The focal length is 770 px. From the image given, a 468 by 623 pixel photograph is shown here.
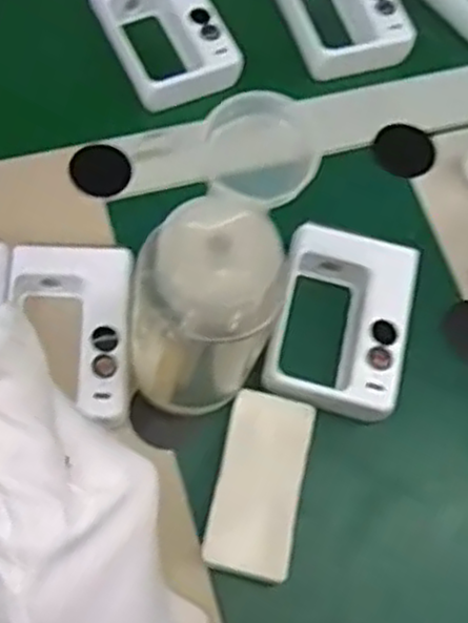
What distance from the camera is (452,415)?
0.430 metres

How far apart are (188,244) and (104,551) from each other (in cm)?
13.8

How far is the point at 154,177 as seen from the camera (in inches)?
18.27

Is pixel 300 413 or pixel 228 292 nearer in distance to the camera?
pixel 228 292

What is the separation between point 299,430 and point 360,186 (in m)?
0.172

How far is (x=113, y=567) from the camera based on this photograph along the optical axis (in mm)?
185

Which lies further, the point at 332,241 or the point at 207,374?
the point at 332,241

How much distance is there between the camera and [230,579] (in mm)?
376

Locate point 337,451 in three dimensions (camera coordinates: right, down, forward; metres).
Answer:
(0.052, 0.072, 0.412)

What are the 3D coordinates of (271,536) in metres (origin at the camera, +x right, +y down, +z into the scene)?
(0.017, 0.107, 0.375)

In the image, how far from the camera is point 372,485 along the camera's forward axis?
0.409 m

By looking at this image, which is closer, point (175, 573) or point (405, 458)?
point (175, 573)

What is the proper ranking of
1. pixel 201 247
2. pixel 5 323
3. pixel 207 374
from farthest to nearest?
pixel 207 374 → pixel 201 247 → pixel 5 323

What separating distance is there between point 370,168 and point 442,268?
0.077 m

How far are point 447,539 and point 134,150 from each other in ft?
0.911

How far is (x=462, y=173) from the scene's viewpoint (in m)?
0.486

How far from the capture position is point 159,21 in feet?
1.717

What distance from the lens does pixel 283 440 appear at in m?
0.390

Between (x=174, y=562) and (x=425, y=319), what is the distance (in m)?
0.194

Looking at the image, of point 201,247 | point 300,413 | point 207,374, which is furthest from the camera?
point 300,413

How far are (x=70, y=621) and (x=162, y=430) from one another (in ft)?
0.729

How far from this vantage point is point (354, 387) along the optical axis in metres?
0.400

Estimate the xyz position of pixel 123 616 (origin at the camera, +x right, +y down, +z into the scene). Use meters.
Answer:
(-0.027, 0.075, 0.187)
